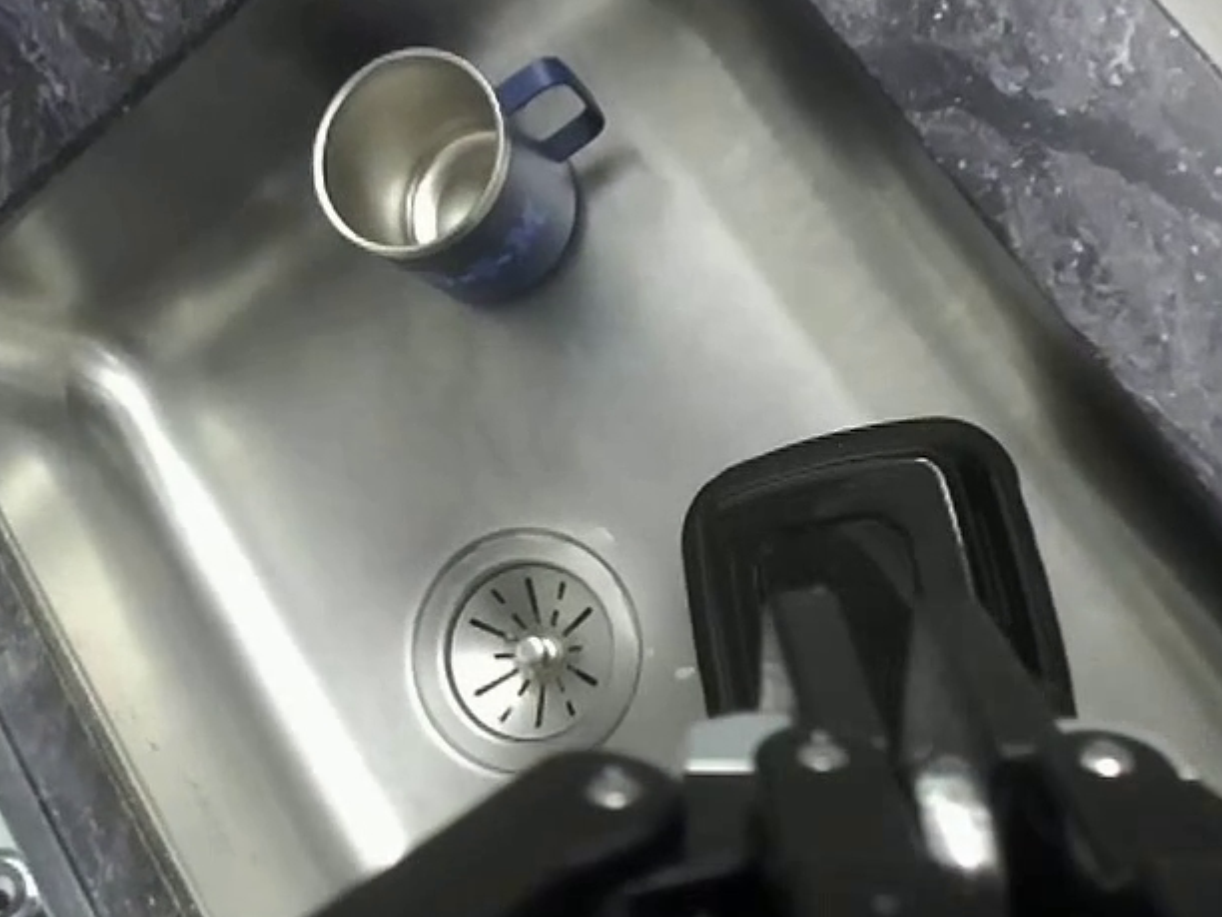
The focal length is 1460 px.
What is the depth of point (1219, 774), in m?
0.602
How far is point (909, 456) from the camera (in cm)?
62.8
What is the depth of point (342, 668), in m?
0.745
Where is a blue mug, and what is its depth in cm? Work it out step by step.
Location: (480, 208)
Edge pixels: (321, 128), (577, 198)
Span in pixels = sqrt((577 - 321)^2 + (198 - 128)^2) = 265 px
Physical span ≈ 12.2 cm
Depth = focal length * physical span / span in pixels = 1460 * 12.2 / 265 = 67.2 cm
